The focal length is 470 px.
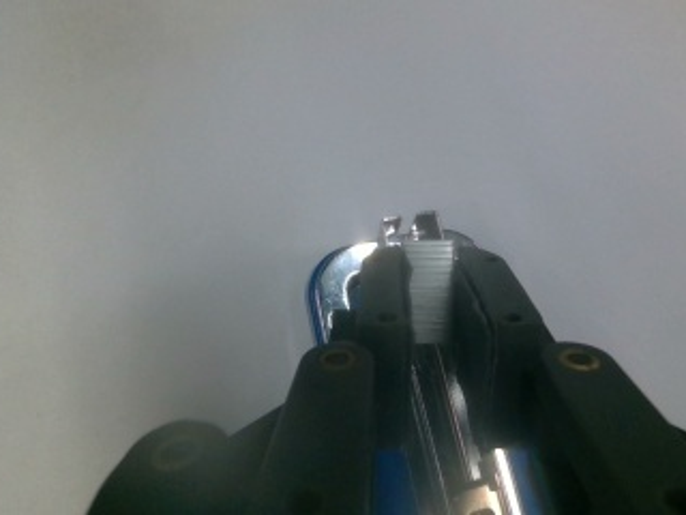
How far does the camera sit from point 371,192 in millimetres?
164

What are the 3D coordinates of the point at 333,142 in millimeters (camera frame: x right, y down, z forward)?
(-3, -42, 171)

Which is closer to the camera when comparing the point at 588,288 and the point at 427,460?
the point at 427,460

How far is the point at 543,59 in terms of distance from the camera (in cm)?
18.3

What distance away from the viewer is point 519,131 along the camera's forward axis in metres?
0.17

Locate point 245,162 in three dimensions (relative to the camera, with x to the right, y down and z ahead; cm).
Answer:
(-3.4, -3.4, 16.9)

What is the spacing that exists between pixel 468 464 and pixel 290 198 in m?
0.10

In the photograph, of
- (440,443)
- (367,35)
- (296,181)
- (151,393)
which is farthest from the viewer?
(367,35)

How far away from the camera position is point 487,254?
3.69 inches

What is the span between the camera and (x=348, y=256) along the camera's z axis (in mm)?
137

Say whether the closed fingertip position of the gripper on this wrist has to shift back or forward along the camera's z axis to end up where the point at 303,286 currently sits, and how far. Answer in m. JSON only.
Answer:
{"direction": "forward", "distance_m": 0.042}

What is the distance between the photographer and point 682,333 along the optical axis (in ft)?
0.47

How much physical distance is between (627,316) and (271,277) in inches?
4.68

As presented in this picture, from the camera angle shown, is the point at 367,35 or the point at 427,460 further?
the point at 367,35

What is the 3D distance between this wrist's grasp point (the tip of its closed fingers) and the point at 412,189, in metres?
0.06

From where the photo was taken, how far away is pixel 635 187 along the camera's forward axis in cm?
16.3

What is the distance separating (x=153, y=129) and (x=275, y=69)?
0.165 feet

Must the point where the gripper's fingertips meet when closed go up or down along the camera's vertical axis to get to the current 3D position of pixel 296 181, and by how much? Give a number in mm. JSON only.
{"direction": "up", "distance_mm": 33}

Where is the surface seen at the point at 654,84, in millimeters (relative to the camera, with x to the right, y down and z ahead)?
(128, -71, 179)

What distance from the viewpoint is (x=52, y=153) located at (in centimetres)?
17.1

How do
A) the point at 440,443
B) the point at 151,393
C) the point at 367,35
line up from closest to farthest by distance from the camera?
the point at 440,443 → the point at 151,393 → the point at 367,35

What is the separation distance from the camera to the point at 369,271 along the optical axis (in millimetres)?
90

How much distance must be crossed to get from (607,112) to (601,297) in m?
0.08

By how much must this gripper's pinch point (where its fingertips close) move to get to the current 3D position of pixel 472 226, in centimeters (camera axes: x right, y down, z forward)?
(2.6, -1.7, 4.8)

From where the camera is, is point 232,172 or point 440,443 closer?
point 440,443

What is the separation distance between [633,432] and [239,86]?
0.17 m

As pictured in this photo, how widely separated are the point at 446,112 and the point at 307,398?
14.2 cm
